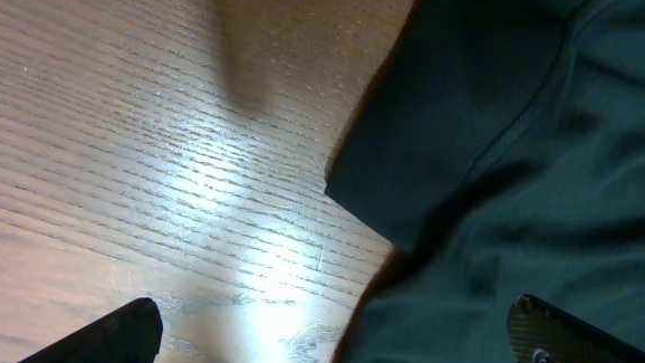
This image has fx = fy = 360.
tool tip to the black fabric @ (533, 153) along axis:
10 centimetres
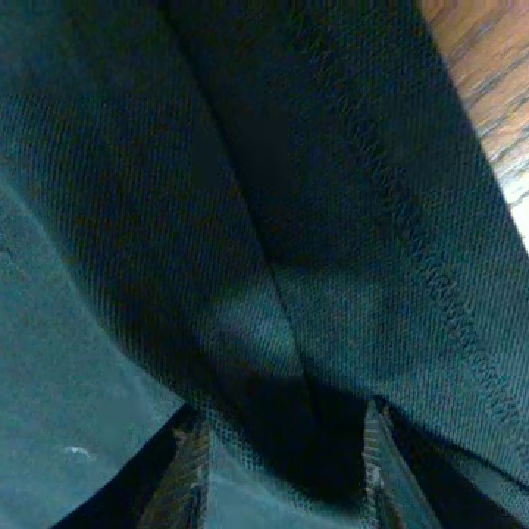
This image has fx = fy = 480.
tool tip to the cloth @ (40, 221) along axis:
2 centimetres
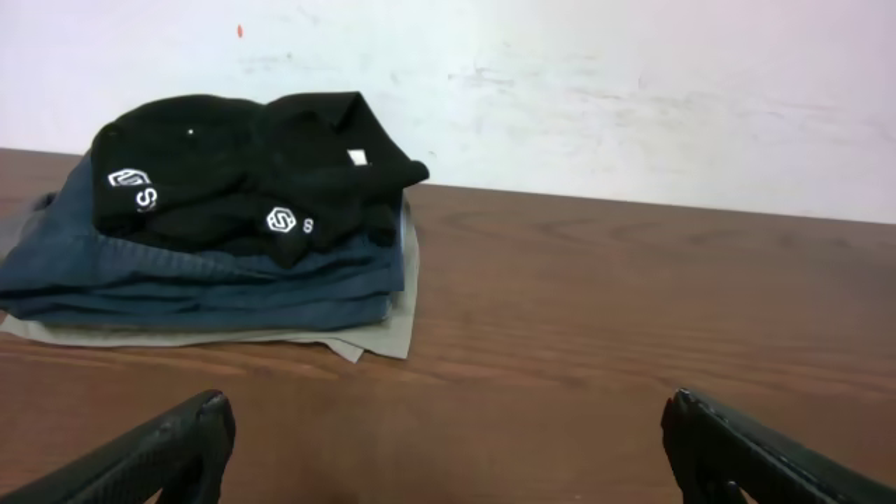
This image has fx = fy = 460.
tool tip to the clothes @ (247, 167) along axis:
24 centimetres
